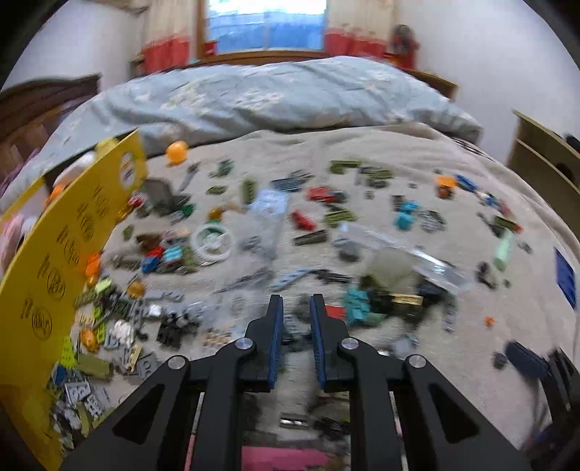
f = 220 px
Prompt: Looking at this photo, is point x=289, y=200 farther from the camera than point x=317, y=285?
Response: yes

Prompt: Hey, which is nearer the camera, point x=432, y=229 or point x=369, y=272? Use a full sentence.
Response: Of point x=432, y=229 and point x=369, y=272, the one in front from the camera's view is point x=369, y=272.

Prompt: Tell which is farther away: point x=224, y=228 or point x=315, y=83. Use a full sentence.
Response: Between point x=224, y=228 and point x=315, y=83, the object deeper in the scene is point x=315, y=83.

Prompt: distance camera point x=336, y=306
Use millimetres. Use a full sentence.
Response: The camera is separated from point x=336, y=306 by 143 mm.

